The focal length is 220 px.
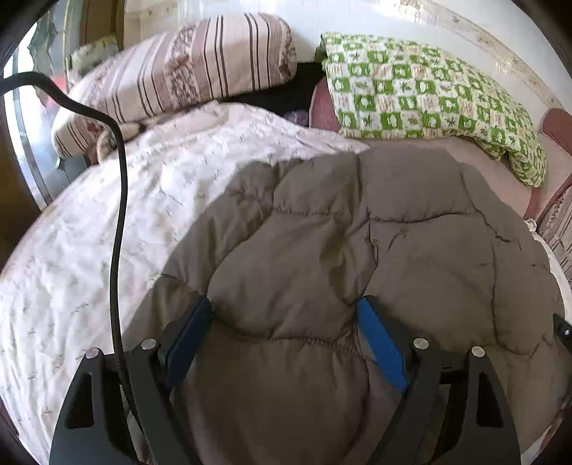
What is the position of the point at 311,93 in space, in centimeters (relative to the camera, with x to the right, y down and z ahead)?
(6.9, -37.9, 48.1)

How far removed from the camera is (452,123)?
0.298 metres

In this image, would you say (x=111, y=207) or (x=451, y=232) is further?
(x=111, y=207)

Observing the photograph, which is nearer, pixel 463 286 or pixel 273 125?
pixel 463 286

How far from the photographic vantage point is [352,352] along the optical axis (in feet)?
0.290

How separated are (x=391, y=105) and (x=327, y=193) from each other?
33.6 cm

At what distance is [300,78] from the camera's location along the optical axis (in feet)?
1.508

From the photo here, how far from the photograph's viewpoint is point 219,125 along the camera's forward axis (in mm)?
448

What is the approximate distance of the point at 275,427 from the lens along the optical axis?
67 mm

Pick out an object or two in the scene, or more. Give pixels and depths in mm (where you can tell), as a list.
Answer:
- quilted grey-brown padded coat (358, 250): 124 mm
- white sprigged bedsheet (107, 233): 232 mm
- striped pillow (186, 71): 347 mm
- black cable (120, 215)
- green-and-white checked quilt (421, 92): 301 mm

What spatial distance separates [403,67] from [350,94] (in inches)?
5.59

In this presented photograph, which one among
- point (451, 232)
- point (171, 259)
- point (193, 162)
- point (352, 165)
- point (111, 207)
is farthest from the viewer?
point (193, 162)

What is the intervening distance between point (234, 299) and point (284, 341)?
0.035 meters

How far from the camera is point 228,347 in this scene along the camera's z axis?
9.5cm

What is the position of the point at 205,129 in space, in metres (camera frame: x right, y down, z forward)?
(-0.181, -0.250, 0.435)

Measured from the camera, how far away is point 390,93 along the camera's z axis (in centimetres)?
32.9

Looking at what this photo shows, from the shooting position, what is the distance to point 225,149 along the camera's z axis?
0.387 m

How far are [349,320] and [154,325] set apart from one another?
0.102 m
